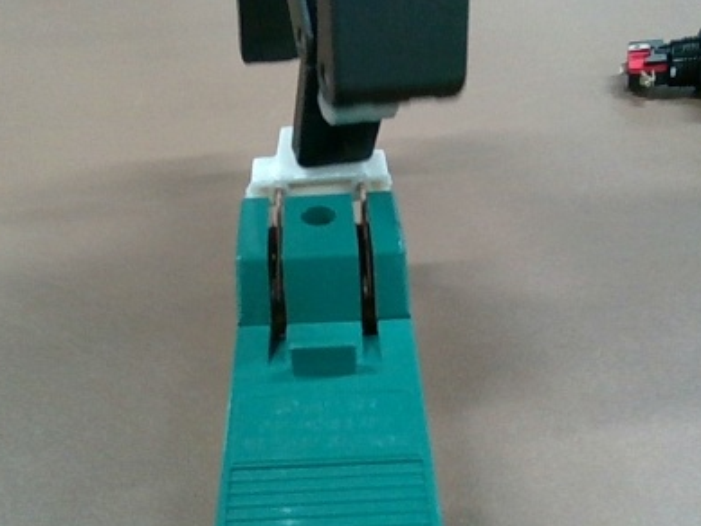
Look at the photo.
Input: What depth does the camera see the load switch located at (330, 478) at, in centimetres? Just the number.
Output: 13.6
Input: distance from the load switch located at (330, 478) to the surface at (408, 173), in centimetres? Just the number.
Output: 17.5
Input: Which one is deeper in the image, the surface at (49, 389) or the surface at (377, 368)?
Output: surface at (49, 389)
